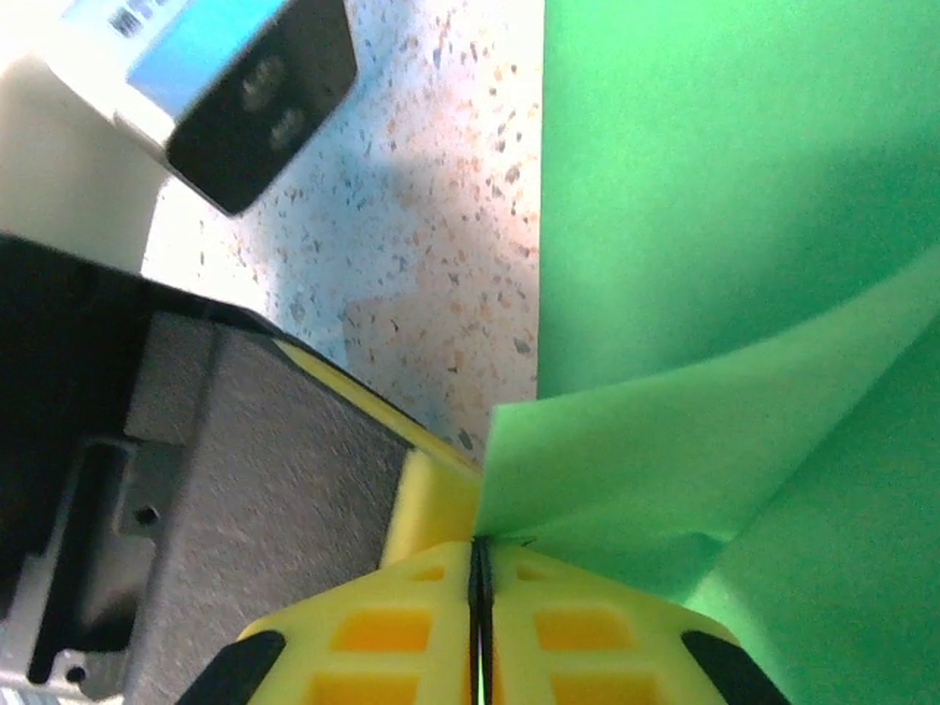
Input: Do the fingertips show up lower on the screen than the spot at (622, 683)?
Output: no
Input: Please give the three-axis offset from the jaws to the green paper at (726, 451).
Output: right: 36 mm / up: 23 mm / forward: 1 mm
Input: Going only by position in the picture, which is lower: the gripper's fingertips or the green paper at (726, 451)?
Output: the gripper's fingertips
